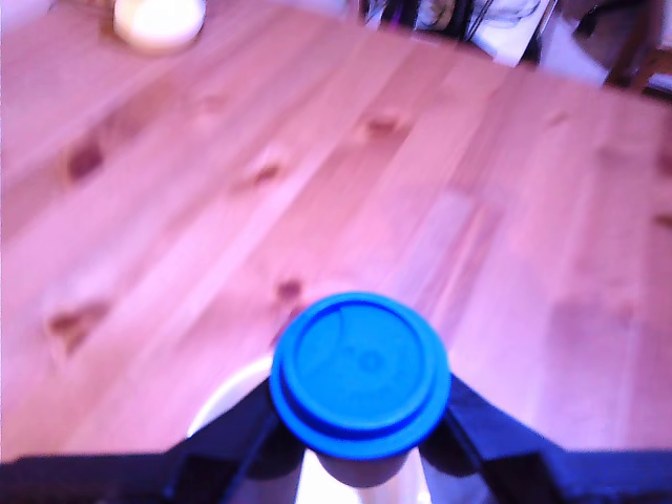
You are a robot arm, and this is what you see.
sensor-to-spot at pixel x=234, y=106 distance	37.8 centimetres
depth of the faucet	not in the image
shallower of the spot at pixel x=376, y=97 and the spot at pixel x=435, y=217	the spot at pixel x=435, y=217
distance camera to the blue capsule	9.1 centimetres
